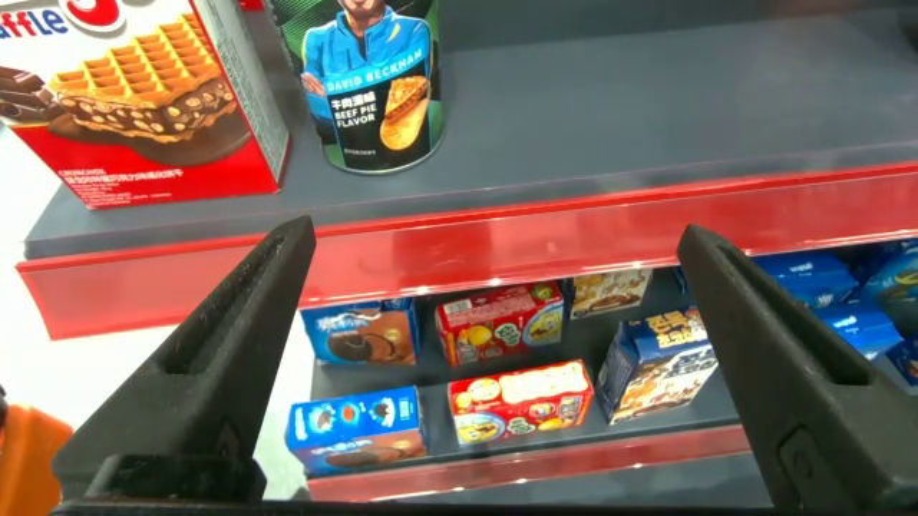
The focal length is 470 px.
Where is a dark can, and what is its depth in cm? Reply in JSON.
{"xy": [362, 42], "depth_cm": 18.7}
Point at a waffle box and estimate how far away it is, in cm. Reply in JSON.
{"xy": [138, 105], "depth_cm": 18.8}
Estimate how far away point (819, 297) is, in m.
0.524
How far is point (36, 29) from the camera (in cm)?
16.3
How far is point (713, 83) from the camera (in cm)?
27.1
